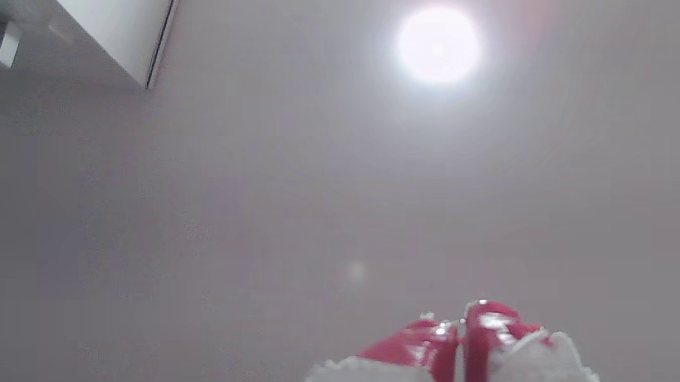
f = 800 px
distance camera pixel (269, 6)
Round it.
roughly 88 centimeters

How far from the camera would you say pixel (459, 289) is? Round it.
roughly 81 centimeters

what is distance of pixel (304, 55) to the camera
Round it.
roughly 86 centimeters

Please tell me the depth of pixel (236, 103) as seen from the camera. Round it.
roughly 86 centimeters

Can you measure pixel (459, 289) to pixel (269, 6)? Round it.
roughly 38 centimeters

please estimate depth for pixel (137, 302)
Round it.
roughly 84 centimeters

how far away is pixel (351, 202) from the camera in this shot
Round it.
roughly 84 centimeters

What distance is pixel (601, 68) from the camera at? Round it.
roughly 84 centimeters

